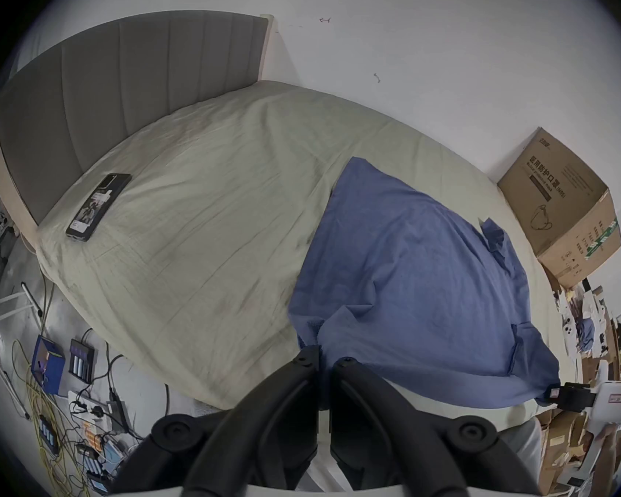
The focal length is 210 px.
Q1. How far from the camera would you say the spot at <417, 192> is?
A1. I'd estimate 0.434 metres.

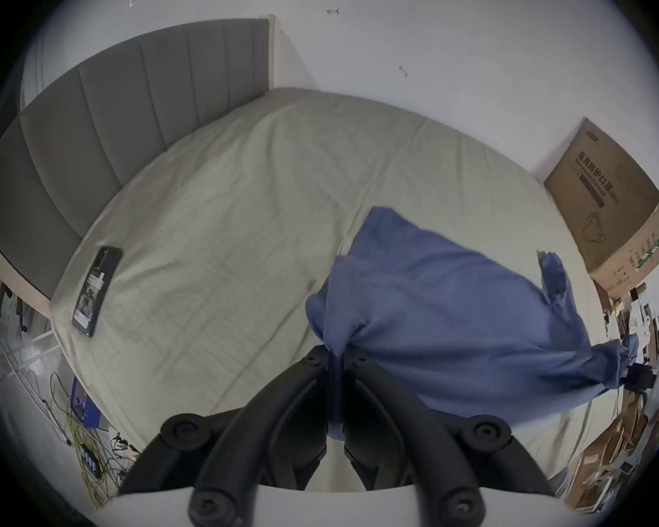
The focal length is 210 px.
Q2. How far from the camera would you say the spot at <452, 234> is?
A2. I'd estimate 0.319 metres.

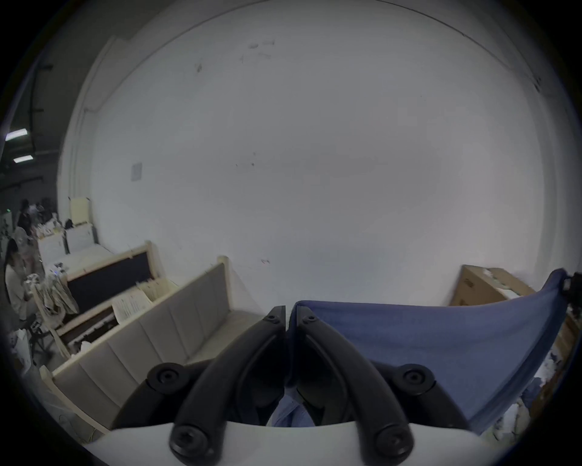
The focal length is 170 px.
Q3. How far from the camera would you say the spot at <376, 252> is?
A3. I'd estimate 0.836 metres.

